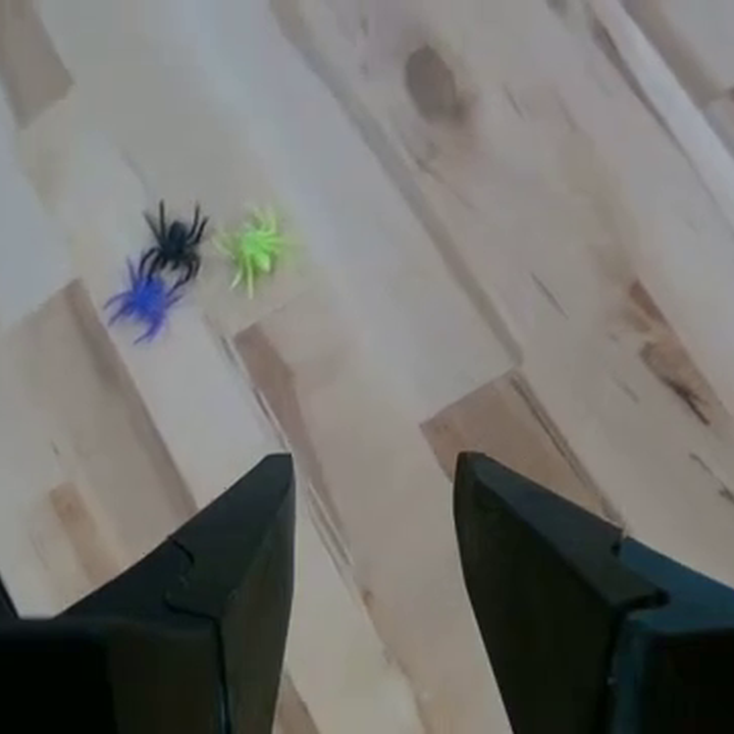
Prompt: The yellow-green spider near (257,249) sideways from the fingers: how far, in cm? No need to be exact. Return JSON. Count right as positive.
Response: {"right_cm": -3}

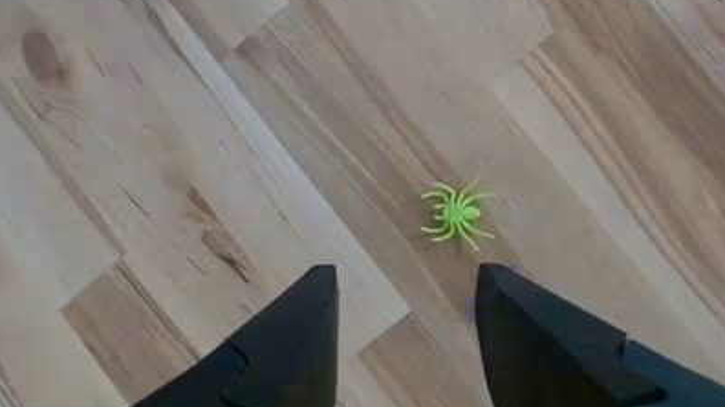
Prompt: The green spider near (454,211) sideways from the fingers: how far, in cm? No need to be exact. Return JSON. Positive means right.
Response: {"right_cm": 3}

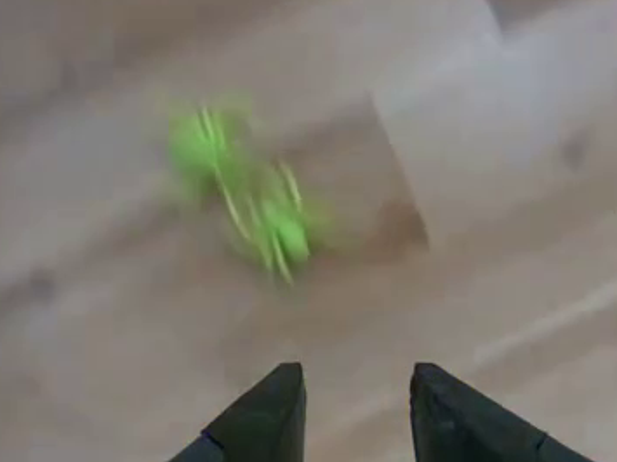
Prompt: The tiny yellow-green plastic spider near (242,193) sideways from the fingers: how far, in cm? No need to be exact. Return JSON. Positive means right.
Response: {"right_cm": -3}

